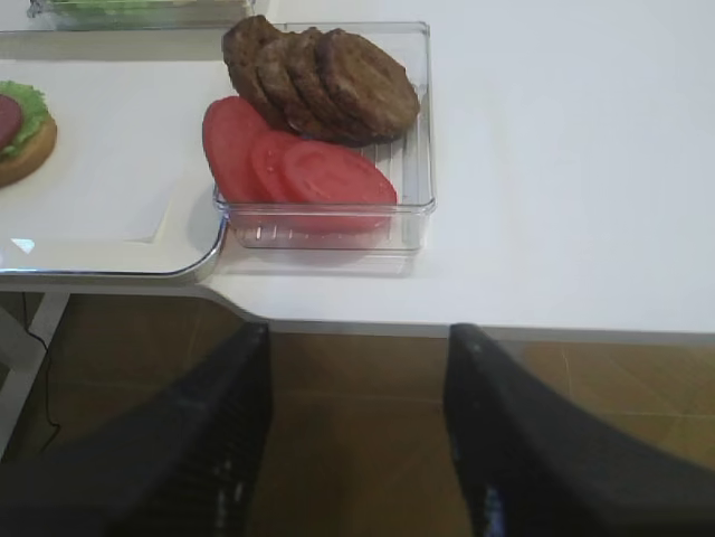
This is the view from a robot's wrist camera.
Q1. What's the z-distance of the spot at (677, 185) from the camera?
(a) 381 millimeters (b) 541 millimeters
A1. a

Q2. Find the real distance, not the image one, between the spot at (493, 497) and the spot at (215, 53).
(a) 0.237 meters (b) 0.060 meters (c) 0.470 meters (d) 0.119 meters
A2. c

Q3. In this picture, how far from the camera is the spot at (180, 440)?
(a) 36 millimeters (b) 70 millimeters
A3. b

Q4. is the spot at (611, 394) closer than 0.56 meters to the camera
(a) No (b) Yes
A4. a

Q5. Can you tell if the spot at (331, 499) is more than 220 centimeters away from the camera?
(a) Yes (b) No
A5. b

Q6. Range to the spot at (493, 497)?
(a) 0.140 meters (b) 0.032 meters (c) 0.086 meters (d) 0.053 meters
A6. c

